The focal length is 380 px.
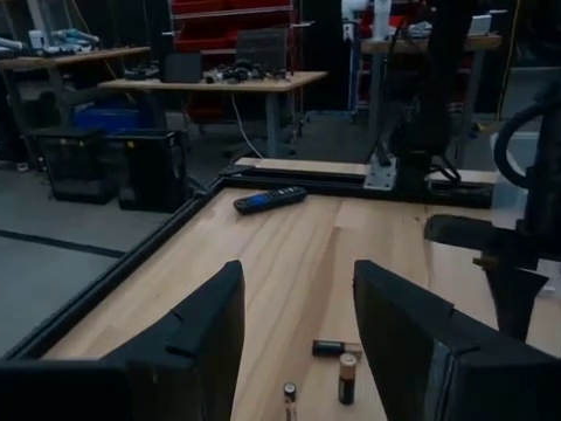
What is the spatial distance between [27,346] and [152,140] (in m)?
2.168

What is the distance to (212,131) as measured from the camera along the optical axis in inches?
157.66

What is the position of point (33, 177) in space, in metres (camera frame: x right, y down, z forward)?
(-2.271, -0.307, 3.326)

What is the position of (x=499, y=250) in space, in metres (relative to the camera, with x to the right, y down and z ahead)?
(0.145, 0.027, 0.258)

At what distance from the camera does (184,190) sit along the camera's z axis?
2.601 m

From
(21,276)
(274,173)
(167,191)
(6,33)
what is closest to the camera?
(274,173)

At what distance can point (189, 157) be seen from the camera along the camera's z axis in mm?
3517

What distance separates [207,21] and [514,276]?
12.262 feet

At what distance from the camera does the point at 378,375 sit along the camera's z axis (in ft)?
0.292

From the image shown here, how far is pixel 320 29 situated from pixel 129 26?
2.241m

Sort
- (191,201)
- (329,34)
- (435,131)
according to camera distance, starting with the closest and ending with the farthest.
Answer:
1. (435,131)
2. (191,201)
3. (329,34)

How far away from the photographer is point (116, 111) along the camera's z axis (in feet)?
10.002

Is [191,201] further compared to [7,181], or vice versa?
[7,181]

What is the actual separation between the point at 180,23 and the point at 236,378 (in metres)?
3.960

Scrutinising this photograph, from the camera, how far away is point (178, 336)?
0.209ft

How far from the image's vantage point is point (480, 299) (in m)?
0.450

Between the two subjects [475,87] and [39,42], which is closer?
[475,87]

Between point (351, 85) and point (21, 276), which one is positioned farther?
point (351, 85)

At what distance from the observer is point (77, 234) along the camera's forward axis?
2343 millimetres

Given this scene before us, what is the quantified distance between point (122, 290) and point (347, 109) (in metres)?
3.602

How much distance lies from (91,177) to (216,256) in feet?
8.300

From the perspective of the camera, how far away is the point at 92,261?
6.749 feet

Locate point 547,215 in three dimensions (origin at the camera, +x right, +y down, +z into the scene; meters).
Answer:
(0.174, 0.003, 0.256)
